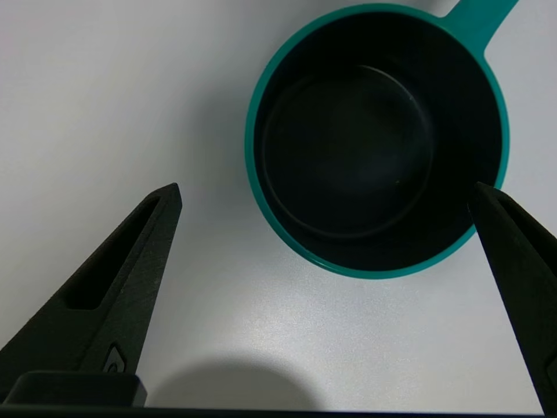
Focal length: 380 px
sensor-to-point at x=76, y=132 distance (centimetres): 21.6
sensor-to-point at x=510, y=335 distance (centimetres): 25.0
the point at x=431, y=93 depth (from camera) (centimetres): 20.2
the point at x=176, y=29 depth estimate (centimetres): 21.7
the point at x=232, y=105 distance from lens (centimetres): 22.3
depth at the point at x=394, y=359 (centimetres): 24.4
